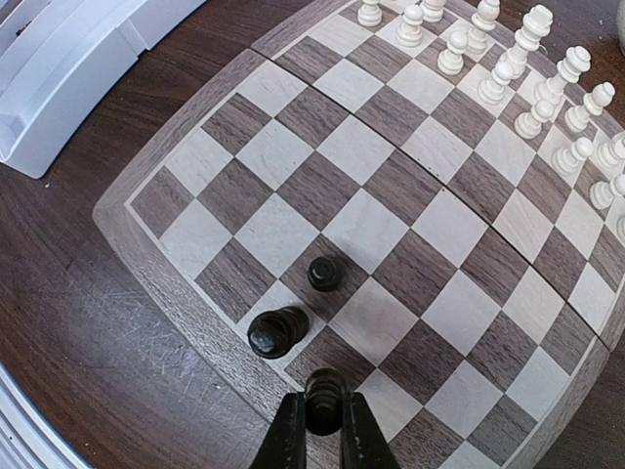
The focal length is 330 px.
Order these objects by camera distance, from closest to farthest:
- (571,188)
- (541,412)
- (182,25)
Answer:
(541,412) < (571,188) < (182,25)

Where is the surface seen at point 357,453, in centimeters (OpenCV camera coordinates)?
(0.9, 4.8, 6.1)

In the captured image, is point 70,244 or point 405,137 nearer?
point 405,137

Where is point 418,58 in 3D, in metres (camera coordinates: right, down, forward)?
(0.061, -0.105, 0.176)

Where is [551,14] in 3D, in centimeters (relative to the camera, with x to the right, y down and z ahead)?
(12.5, -11.6, 11.9)

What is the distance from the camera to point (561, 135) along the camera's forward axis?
16.0 cm

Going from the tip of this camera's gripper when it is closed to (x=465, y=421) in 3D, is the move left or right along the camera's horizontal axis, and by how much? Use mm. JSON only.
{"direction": "right", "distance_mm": 70}

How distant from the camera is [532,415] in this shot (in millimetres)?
127

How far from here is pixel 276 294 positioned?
151 millimetres

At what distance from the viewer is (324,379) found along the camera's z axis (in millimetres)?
102

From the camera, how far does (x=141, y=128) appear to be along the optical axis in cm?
20.6

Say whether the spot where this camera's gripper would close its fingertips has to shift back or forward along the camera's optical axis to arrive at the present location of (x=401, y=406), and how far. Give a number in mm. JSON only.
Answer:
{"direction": "forward", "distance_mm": 43}

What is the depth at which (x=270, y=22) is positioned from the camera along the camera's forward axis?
0.725 feet

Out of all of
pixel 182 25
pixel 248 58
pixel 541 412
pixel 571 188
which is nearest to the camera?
pixel 541 412

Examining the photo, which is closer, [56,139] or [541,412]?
[541,412]

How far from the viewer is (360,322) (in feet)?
0.477

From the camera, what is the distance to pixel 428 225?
0.153 metres

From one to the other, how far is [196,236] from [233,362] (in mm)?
64

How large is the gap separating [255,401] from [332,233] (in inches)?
3.47

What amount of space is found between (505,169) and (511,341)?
3.52 inches

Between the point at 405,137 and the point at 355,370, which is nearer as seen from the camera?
the point at 355,370

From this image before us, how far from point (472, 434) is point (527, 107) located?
0.186 metres

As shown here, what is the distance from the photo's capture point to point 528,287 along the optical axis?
0.142 m

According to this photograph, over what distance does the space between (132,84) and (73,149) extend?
0.070 m

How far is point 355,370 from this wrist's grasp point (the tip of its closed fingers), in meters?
0.052

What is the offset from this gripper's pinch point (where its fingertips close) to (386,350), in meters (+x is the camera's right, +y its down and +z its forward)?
(0.030, -0.001, 0.050)

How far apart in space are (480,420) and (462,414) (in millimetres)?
11
